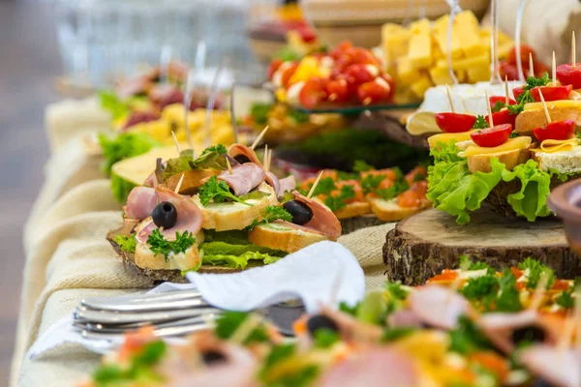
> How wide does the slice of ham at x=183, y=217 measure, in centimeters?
around 5.9 centimeters
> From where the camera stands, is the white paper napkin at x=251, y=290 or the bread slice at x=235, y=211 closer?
the white paper napkin
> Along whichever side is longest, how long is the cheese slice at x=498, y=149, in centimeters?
around 6.4 centimeters
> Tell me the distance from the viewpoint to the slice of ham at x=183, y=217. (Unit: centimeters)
around 117.7 centimeters
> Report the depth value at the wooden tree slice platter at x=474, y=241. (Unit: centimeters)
around 112.3 centimeters
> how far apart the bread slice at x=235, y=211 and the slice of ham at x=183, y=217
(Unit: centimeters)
around 4.7 centimeters
